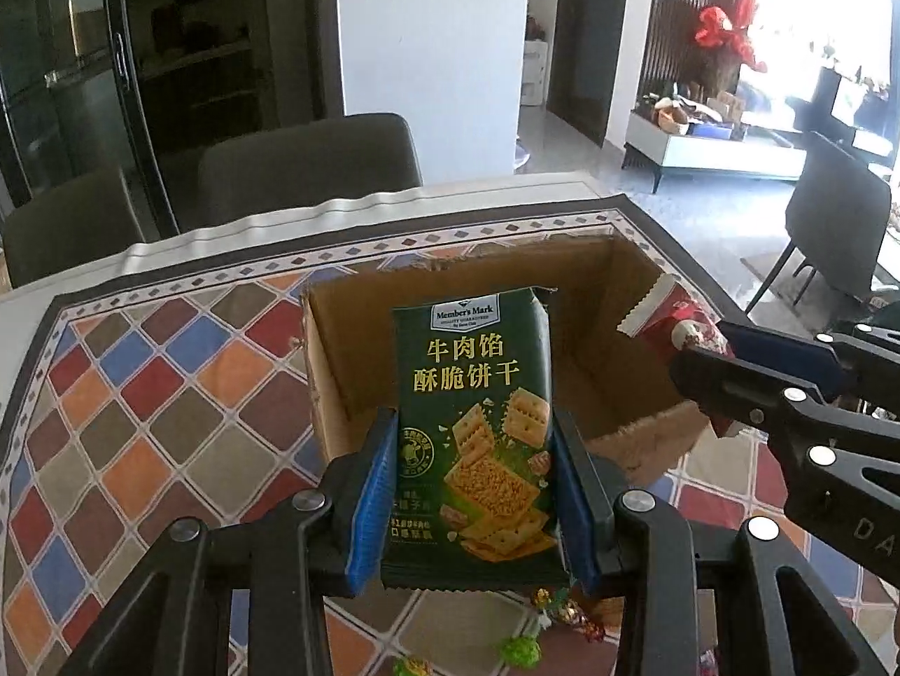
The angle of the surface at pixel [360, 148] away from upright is 27 degrees.
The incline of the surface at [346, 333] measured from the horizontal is 89 degrees.
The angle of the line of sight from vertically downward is 43 degrees.
